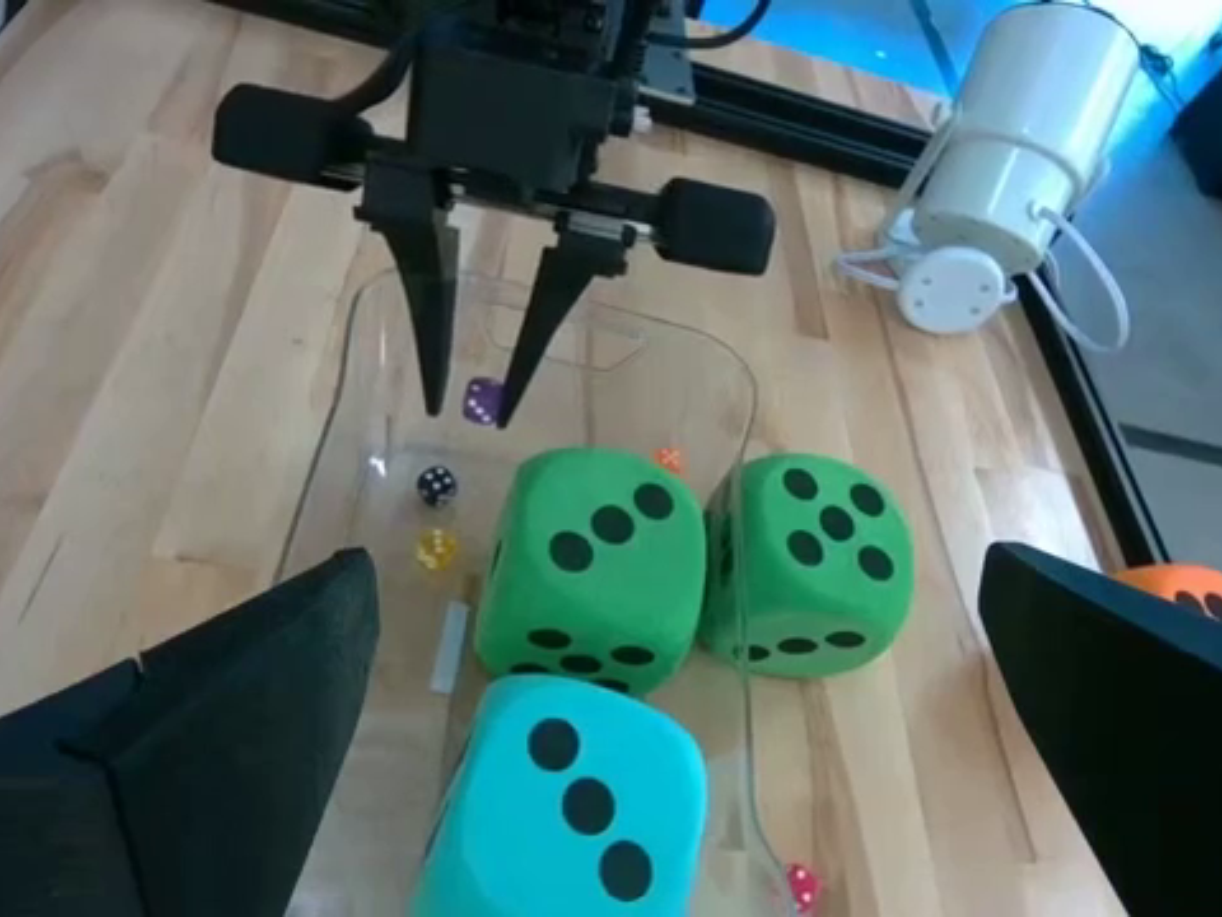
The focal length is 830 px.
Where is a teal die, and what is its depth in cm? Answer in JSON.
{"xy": [568, 831], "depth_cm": 25.1}
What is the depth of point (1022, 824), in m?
0.391
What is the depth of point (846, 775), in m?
0.379
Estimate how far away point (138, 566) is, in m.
0.341
